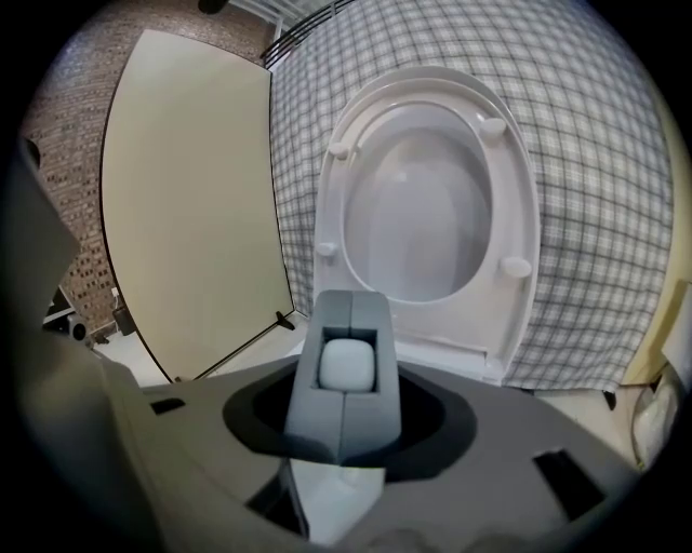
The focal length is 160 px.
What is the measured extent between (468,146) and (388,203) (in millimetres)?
169

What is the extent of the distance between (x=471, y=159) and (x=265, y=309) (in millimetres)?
1144

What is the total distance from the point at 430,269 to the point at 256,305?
983mm

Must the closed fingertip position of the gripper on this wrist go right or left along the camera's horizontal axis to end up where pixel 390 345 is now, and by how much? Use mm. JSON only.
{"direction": "right", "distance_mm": 29}

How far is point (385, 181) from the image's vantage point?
282 millimetres

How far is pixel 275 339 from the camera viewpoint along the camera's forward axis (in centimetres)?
92.7

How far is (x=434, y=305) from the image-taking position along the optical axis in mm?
217

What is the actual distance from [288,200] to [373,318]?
925 mm

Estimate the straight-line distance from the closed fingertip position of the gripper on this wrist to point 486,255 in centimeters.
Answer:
20.8

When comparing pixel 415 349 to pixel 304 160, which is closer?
pixel 415 349

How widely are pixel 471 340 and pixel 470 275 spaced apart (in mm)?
104

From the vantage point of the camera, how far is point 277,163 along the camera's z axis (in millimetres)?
800

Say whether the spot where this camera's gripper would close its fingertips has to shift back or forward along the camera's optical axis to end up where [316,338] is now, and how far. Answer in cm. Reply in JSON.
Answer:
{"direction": "back", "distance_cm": 2.5}

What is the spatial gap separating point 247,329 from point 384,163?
1060mm

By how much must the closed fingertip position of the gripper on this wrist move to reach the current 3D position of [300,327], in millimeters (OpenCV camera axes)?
(-306, 287, 911)

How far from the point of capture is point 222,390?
0.047 meters

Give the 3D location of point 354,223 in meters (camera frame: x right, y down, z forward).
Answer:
(0.012, -0.102, 0.304)

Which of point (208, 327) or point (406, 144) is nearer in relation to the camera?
point (406, 144)

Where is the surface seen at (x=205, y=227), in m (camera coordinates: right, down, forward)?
(-0.698, -0.239, 0.637)

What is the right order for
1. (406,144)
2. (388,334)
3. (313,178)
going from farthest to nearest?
(313,178)
(406,144)
(388,334)

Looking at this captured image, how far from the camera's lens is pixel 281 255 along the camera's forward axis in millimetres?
1036

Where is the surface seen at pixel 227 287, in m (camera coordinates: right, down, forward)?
(-0.652, 0.065, 0.768)

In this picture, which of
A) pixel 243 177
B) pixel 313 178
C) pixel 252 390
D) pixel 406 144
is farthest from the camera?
pixel 243 177

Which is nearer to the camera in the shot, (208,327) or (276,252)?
(208,327)

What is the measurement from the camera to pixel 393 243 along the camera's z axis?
301 millimetres

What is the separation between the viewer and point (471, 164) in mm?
191

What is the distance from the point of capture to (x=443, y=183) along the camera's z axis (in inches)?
9.03
